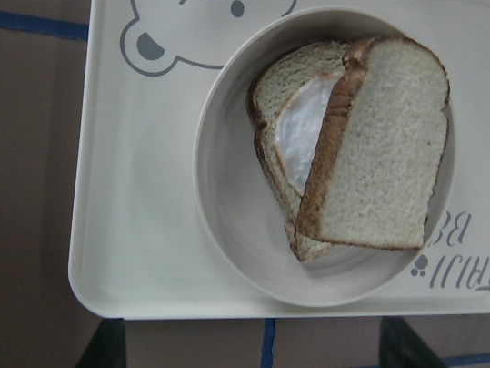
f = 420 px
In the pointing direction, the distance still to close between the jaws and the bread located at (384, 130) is 9.0 centimetres.
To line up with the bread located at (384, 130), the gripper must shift right.
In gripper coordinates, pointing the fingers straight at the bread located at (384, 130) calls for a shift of 8.4 centimetres to the right and 7.5 centimetres up.
